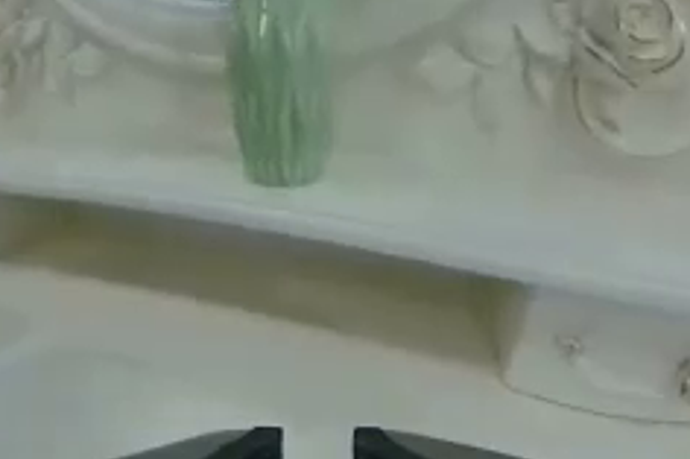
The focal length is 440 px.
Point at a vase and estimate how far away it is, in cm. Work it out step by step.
Location: (282, 89)
Edge pixels: (229, 55), (331, 55)
Apparent span = 331 - 229 = 102 px
Actual span ≈ 4.7 cm
Depth = focal length · actual span / apparent span = 440 · 4.7 / 102 = 20.3 cm
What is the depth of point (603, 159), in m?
0.257
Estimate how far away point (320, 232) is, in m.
0.199
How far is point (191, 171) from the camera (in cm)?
25.2
